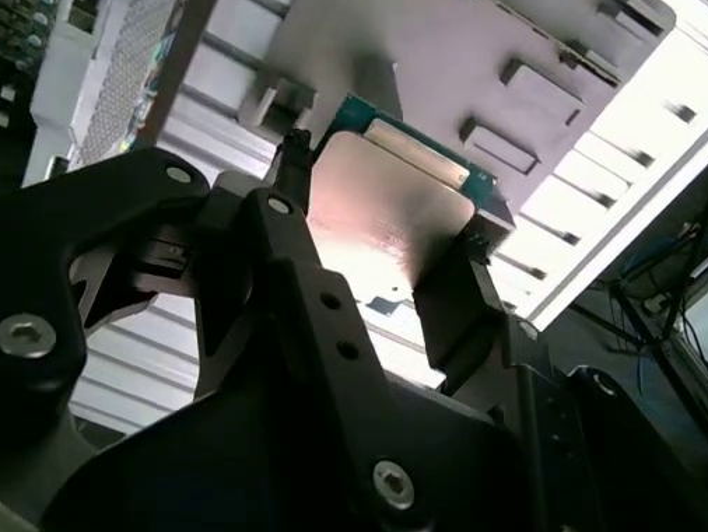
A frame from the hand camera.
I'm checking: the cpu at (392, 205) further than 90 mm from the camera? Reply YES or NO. YES.
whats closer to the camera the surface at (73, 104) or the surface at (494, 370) surface at (494, 370)
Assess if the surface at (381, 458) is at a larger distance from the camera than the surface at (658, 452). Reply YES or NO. NO.
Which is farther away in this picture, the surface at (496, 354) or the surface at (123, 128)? surface at (123, 128)
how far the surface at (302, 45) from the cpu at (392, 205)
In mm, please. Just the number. 251
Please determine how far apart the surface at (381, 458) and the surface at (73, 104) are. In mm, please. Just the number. 204
